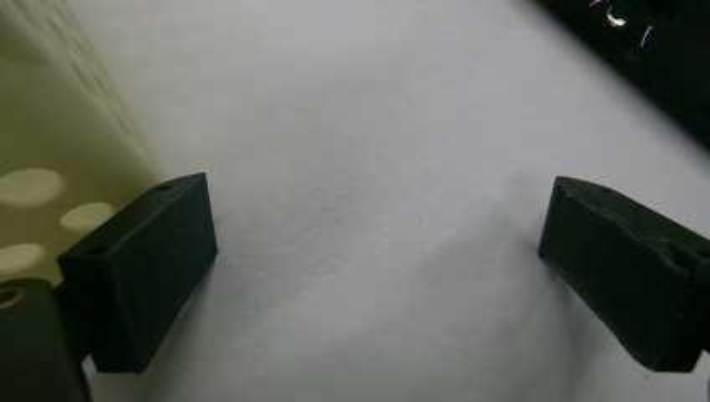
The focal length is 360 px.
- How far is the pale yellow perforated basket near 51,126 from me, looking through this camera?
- Close to 57 mm.
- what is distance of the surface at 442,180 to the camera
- It's roughly 108 mm from the lens.
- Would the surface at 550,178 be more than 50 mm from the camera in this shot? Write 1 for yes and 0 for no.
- 1
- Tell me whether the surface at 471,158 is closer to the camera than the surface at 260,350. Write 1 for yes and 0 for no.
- 0
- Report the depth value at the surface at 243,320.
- About 90 mm.
